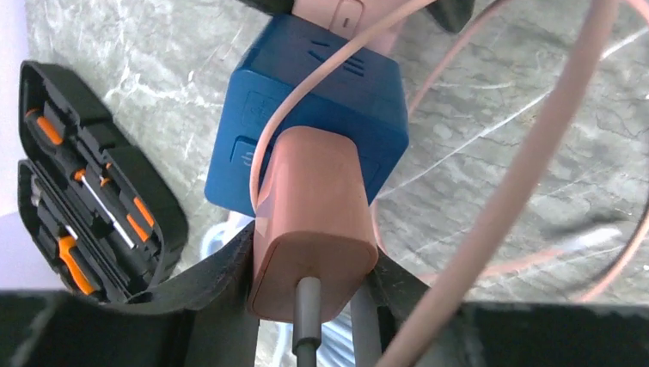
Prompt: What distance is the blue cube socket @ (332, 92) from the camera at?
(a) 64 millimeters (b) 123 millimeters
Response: b

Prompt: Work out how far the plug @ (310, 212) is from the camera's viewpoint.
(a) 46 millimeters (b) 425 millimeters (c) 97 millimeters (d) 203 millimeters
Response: c

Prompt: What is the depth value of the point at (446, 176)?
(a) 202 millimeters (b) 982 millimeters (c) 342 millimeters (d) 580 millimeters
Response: a

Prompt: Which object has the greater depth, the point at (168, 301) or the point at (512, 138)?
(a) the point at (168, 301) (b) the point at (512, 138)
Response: b

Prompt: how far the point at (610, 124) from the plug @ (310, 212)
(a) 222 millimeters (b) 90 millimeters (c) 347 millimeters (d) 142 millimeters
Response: d

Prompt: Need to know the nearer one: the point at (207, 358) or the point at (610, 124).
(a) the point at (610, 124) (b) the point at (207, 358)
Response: b

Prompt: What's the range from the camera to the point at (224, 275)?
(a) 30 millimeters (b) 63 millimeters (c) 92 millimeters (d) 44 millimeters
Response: c

